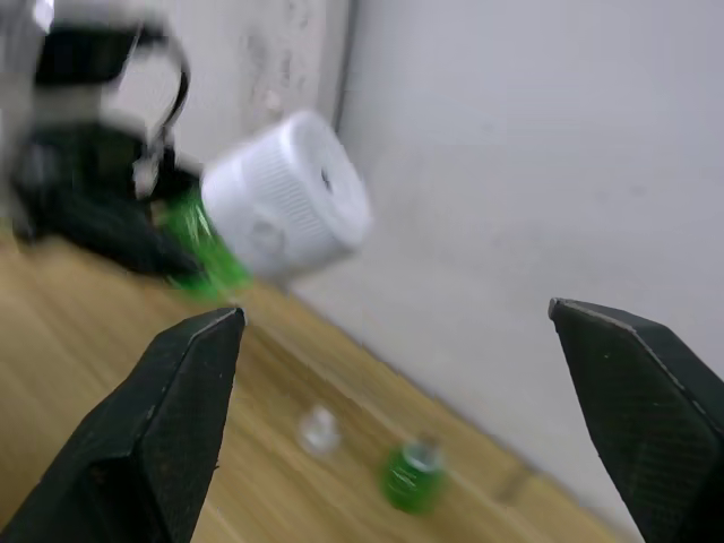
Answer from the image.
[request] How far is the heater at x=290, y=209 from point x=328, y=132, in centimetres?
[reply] Close to 4.4 cm.
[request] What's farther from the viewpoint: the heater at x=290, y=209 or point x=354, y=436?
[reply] It's point x=354, y=436.
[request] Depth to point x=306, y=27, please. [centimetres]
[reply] Around 31.1 cm.
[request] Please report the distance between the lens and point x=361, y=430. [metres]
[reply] 0.363 m from the camera.
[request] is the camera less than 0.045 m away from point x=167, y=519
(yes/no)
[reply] no
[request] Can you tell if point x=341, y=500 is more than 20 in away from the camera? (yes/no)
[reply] no
